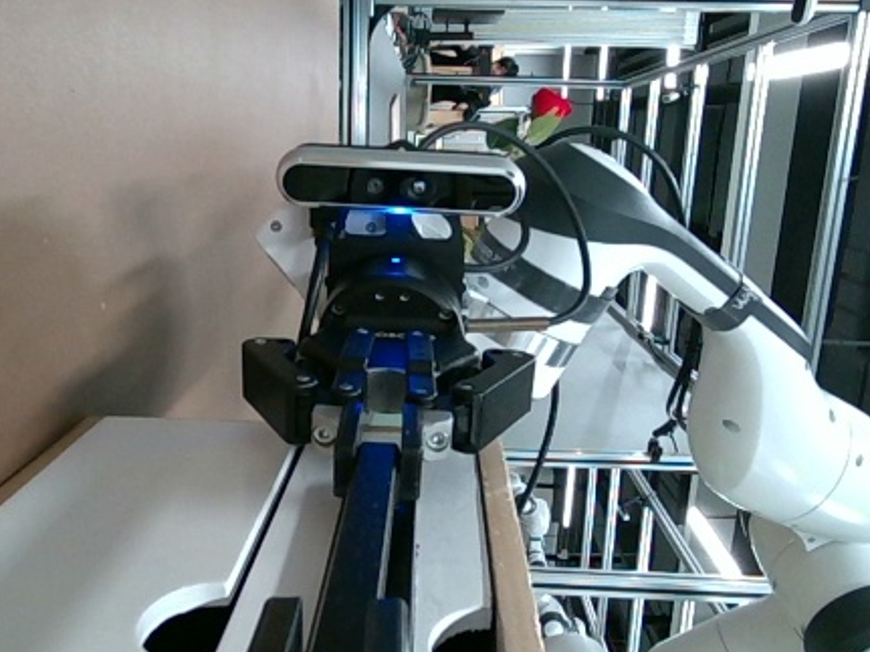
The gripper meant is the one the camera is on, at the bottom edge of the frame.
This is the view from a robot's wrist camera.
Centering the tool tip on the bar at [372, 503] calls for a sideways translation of 0.8cm to the right.
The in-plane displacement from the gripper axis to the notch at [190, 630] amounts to 4.7cm to the left and 2.9cm down.
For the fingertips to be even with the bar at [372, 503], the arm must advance 5.5cm.
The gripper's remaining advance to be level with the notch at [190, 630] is 6.9cm.
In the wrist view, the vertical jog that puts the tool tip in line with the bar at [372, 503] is 1.4cm up.
